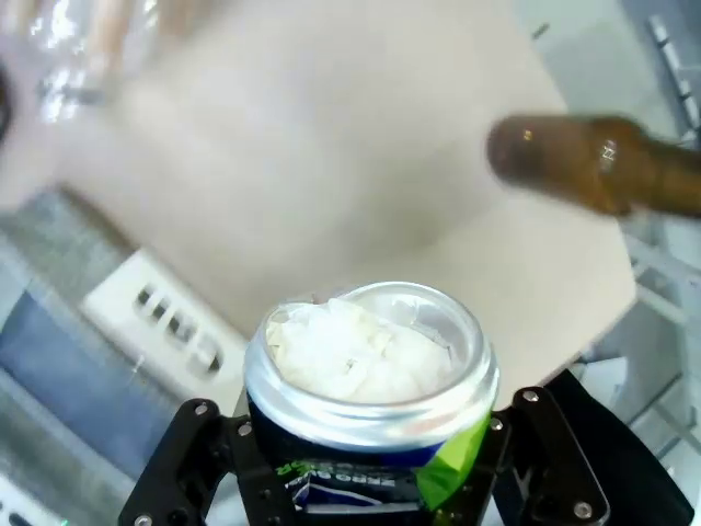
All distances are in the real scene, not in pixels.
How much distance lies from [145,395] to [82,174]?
0.508 ft

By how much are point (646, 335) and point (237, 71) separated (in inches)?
69.90

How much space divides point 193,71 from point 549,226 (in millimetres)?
269

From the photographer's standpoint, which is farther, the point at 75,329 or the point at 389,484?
the point at 75,329

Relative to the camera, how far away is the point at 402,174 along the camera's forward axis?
0.248 metres

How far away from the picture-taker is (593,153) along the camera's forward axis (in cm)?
14.6

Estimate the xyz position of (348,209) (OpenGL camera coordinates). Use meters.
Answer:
(-0.002, 0.039, -0.253)

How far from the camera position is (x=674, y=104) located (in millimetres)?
1074

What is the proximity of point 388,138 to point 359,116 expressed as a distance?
0.89 inches

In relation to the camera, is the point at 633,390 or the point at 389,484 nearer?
the point at 389,484

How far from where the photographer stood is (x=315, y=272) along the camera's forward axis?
265 millimetres

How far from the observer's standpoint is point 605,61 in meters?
1.007

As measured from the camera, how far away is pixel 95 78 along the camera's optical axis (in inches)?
7.88

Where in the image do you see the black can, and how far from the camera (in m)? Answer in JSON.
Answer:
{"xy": [368, 412], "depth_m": 0.085}

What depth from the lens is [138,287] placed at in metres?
0.212

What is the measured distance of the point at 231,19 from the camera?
7.91 inches

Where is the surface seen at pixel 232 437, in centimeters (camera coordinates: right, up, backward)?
(-3.3, -4.6, -10.0)

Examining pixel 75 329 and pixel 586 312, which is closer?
pixel 75 329
